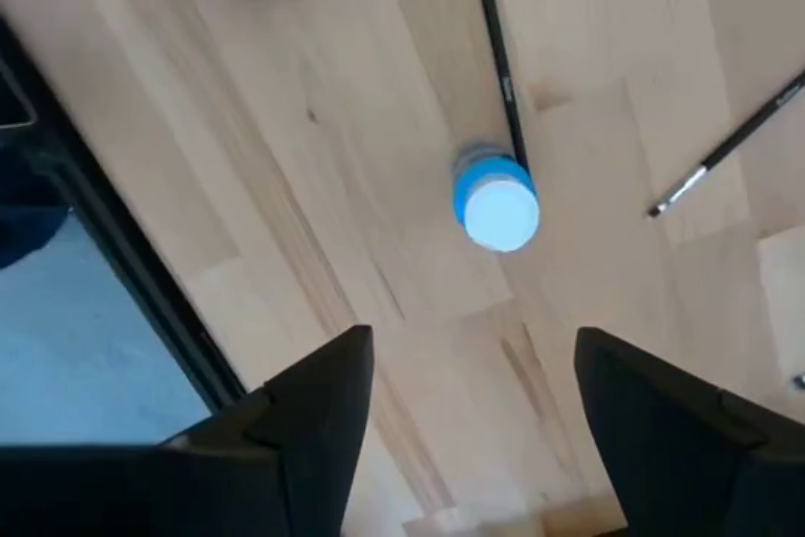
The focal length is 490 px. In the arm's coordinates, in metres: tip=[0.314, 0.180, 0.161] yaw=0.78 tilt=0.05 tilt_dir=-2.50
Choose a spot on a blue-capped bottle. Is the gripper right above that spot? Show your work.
Blue-capped bottle: pixel (495, 208)
Where the gripper would land: (472, 245)
Offset right in the image ≈ 0.008 m
Offset up in the image ≈ 0.014 m
Image right, in the arm's axes = (cos(yaw), sin(yaw)) = (cos(0.78), sin(0.78)) = (0.711, 0.703)
Image up, in the arm's axes = (-sin(yaw), cos(yaw)) = (-0.703, 0.711)
Move = offset right · image right + offset up · image up = 0.008 · (0.711, 0.703) + 0.014 · (-0.703, 0.711) = (-0.004, 0.016) m
Target = tip + move = (0.314, 0.180) + (-0.004, 0.016) = (0.310, 0.196) m
Distance to move = √((-0.004)² + 0.016²) = 0.016 m
Lined up (within 0.02 m)? 0.016 < 0.02, so yes
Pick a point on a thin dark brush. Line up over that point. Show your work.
Thin dark brush: pixel (503, 87)
Where the gripper would land: (472, 245)
Offset right in the image ≈ 0.017 m
Offset up in the image ≈ 0.055 m
Image right, in the arm's axes = (cos(yaw), sin(yaw)) = (cos(0.78), sin(0.78)) = (0.711, 0.703)
Image up, in the arm's axes = (-sin(yaw), cos(yaw)) = (-0.703, 0.711)
Move = offset right · image right + offset up · image up = 0.017 · (0.711, 0.703) + 0.055 · (-0.703, 0.711) = (-0.027, 0.051) m
Target = tip + move = (0.314, 0.180) + (-0.027, 0.051) = (0.287, 0.231) m
Distance to move = √((-0.027)² + 0.051²) = 0.058 m
Lined up before moving (within 0.02 m)? 0.058 ≥ 0.02, so no
